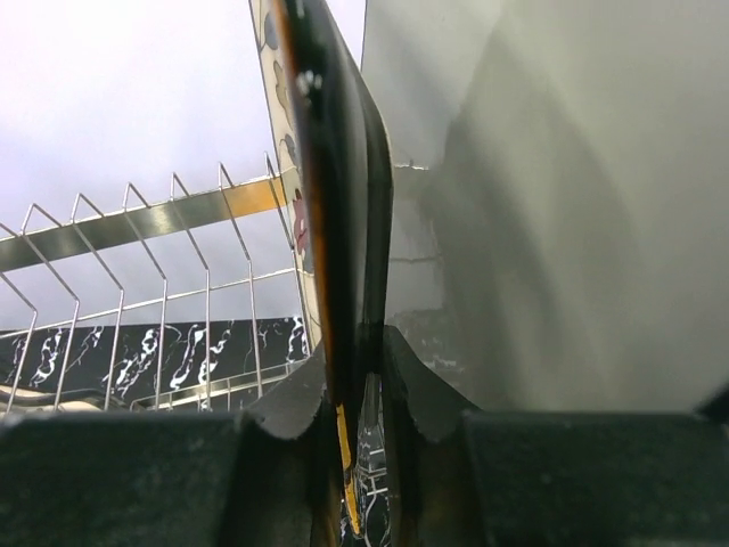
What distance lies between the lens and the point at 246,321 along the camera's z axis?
0.681 meters

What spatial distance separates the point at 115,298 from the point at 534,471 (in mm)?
714

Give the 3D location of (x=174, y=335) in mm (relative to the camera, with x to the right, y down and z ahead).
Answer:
(-297, 87, 678)

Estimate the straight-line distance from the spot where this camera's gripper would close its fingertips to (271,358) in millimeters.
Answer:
516

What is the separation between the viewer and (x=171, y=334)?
26.80 inches

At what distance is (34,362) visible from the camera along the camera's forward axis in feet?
2.207

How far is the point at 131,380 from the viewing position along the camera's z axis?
0.639 meters

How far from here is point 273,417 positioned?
76 millimetres

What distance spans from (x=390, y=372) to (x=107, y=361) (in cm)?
69.1

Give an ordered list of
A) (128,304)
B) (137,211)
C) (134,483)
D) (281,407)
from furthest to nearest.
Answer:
(128,304) → (137,211) → (281,407) → (134,483)

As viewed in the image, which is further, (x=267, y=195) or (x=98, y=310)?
(x=98, y=310)

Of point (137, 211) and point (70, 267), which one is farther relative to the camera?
point (70, 267)

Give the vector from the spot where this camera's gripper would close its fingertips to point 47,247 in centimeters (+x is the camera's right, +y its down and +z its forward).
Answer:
(-21.5, -4.0, 14.8)

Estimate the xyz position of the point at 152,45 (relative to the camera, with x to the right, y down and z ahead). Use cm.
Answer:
(-17.3, -18.6, 35.2)

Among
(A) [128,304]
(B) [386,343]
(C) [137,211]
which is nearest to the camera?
(B) [386,343]

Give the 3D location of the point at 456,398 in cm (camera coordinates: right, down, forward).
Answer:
(1.7, 2.3, 8.5)

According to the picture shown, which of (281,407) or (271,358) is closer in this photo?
(281,407)

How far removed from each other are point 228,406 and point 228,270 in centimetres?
17.8

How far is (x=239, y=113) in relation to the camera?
1.315 ft

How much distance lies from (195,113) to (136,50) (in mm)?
64

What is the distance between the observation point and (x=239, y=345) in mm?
657

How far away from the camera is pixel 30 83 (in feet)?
1.240

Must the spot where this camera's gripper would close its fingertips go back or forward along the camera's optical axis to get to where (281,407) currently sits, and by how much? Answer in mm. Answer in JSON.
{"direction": "back", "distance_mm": 67}

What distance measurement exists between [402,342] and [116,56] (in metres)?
0.374

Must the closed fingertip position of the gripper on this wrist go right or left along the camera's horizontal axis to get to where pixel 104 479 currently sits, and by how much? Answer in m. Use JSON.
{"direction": "left", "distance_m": 0.017}

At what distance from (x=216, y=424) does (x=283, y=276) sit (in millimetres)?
567

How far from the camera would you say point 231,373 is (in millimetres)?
629
